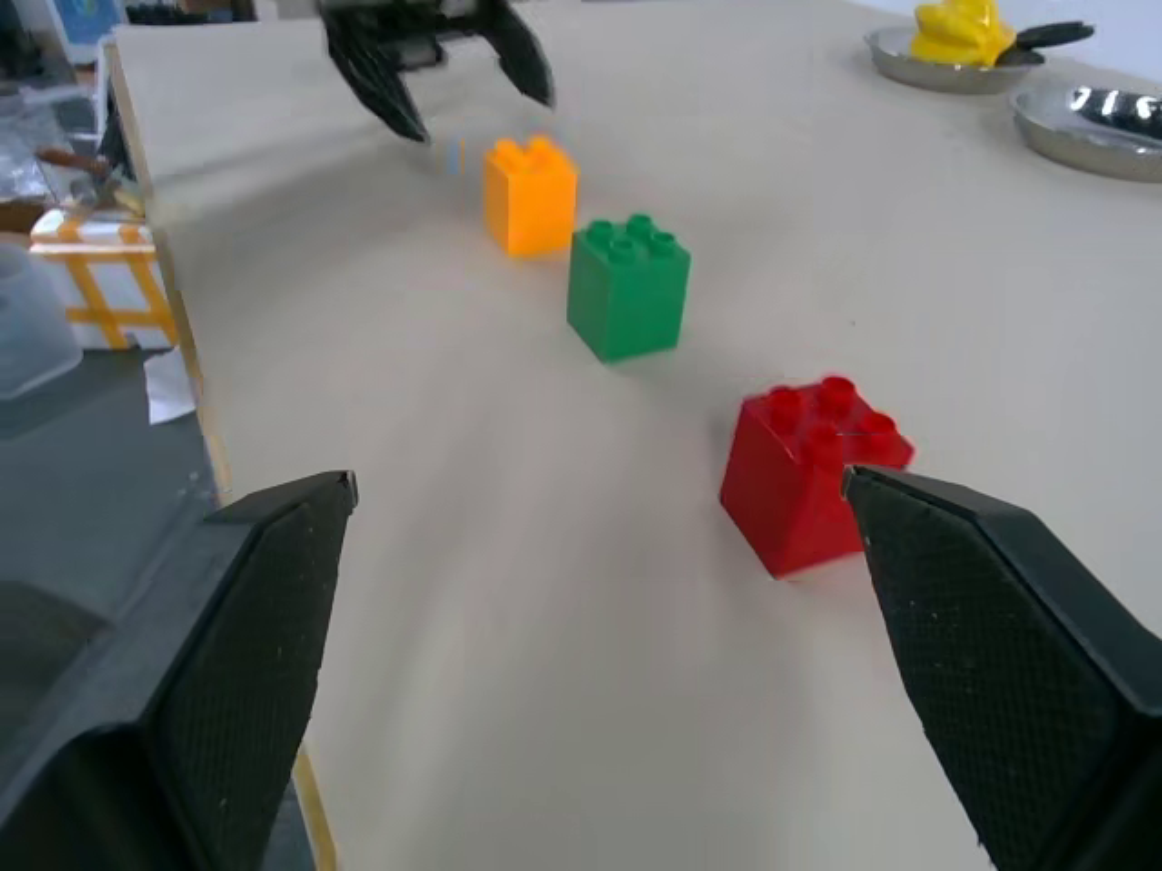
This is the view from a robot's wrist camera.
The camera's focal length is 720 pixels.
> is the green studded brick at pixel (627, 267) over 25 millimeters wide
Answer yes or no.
yes
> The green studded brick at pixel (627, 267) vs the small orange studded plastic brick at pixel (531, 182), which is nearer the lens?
the green studded brick
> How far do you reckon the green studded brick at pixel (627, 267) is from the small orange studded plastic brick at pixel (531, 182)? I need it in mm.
85 millimeters
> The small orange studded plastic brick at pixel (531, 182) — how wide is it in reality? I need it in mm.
39 millimeters
